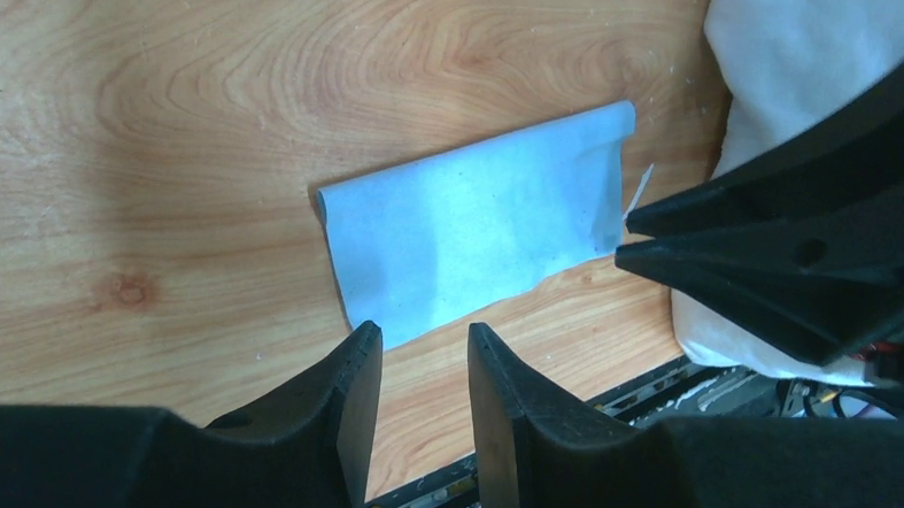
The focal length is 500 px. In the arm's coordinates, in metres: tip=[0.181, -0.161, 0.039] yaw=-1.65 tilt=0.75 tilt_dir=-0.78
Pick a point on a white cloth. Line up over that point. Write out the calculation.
White cloth: at (808, 39)
Where the gripper would land: (377, 292)
Offset right in the image ≈ 0.171 m
Offset up in the image ≈ 0.091 m
Image right, in the arm's axes = (cos(yaw), sin(yaw)) = (cos(-1.65), sin(-1.65)) = (-0.079, -0.997)
Image up, in the arm's axes = (-sin(yaw), cos(yaw)) = (0.997, -0.079)
Move = offset right × image right + offset up × image up = 0.171 × (-0.079, -0.997) + 0.091 × (0.997, -0.079) = (0.077, -0.178) m
Goal = tip + move = (0.181, -0.161) + (0.077, -0.178) = (0.258, -0.339) m
Distance to move = √(0.077² + (-0.178)²) = 0.194 m
Lined up already (within 0.02 m)? 0.194 ≥ 0.02, so no
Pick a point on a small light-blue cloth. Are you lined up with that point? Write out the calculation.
Small light-blue cloth: at (465, 223)
Where the gripper would land: (377, 292)
Offset right in the image ≈ 0.036 m
Offset up in the image ≈ 0.022 m
Image right, in the arm's axes = (cos(yaw), sin(yaw)) = (cos(-1.65), sin(-1.65)) = (-0.079, -0.997)
Image up, in the arm's axes = (-sin(yaw), cos(yaw)) = (0.997, -0.079)
Move = offset right × image right + offset up × image up = 0.036 × (-0.079, -0.997) + 0.022 × (0.997, -0.079) = (0.019, -0.038) m
Goal = tip + move = (0.181, -0.161) + (0.019, -0.038) = (0.200, -0.199) m
Distance to move = √(0.019² + (-0.038)²) = 0.042 m
Lined up (within 0.02 m)? 0.042 ≥ 0.02, so no
